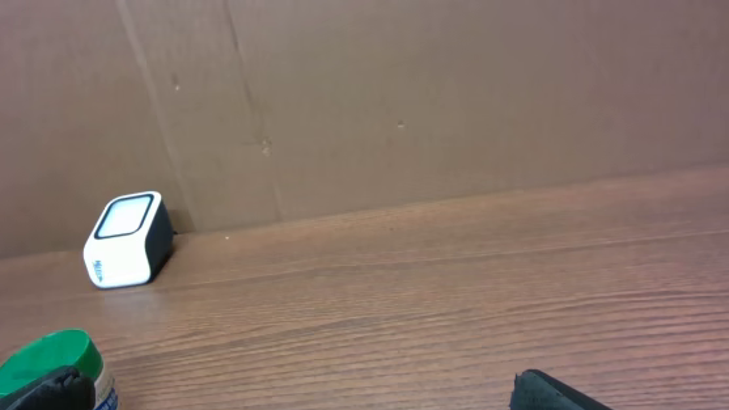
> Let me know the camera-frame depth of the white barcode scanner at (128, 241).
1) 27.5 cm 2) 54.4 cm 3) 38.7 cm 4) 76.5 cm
2)
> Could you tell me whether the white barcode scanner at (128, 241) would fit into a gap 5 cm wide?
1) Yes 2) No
2)
